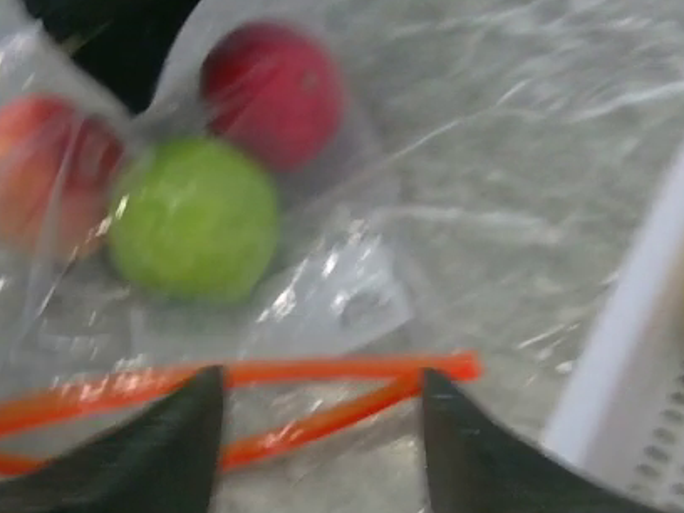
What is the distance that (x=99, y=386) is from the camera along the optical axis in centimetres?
32.5

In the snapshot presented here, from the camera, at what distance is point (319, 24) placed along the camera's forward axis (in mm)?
425

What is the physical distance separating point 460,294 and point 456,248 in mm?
26

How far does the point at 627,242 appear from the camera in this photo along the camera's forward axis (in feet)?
1.11

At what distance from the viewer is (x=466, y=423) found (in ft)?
0.35

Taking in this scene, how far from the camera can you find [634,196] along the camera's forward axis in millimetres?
351

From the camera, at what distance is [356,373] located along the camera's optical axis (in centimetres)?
31.8

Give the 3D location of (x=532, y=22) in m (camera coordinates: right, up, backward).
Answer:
(0.116, 0.143, -0.413)

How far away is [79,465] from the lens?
0.09 m

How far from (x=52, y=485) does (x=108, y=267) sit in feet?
0.96

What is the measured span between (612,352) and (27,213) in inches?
10.41

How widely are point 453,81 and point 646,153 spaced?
0.12 metres

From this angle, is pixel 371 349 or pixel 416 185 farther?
pixel 416 185

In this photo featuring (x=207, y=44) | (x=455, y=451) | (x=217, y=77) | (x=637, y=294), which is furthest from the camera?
(x=207, y=44)

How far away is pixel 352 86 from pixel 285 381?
7.26 inches

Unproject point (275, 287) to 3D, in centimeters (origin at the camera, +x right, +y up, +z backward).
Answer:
(-3.4, -1.6, -34.3)

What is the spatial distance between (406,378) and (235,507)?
9.9 cm

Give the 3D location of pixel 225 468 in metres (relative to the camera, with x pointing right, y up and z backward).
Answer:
(-0.054, -0.099, -0.302)

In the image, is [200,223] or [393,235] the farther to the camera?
[393,235]

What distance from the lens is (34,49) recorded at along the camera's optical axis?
1.430 feet

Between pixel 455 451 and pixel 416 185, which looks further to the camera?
pixel 416 185

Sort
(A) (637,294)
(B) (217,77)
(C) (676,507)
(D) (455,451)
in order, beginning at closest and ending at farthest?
(D) (455,451) < (A) (637,294) < (C) (676,507) < (B) (217,77)

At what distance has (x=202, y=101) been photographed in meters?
0.34
